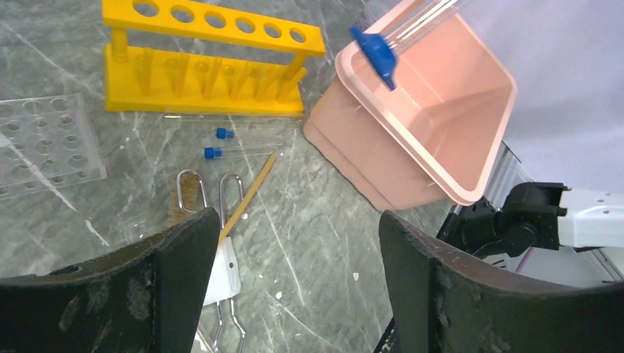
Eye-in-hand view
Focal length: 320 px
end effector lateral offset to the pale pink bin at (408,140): right by 3.9 inches
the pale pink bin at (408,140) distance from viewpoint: 12.3 inches
